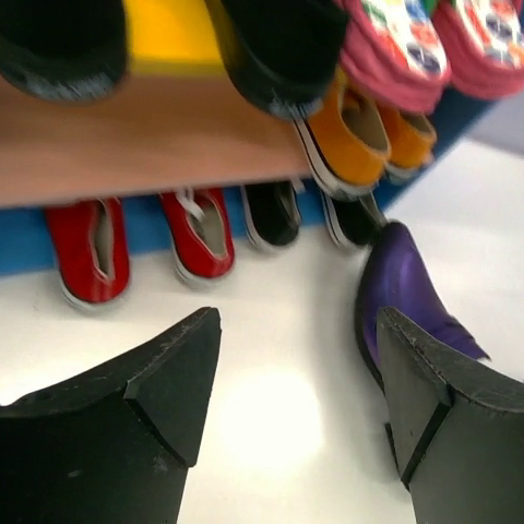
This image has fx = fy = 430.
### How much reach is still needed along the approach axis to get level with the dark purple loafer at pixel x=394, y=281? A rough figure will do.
20 cm ahead.

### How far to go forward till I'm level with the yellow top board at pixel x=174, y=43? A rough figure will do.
Roughly 18 cm.

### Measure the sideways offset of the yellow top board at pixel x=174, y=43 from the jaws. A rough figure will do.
Best guess: 8 cm left.

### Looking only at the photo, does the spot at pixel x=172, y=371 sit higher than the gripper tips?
No.

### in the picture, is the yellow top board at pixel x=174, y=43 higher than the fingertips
Yes.

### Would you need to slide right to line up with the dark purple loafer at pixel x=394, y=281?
yes

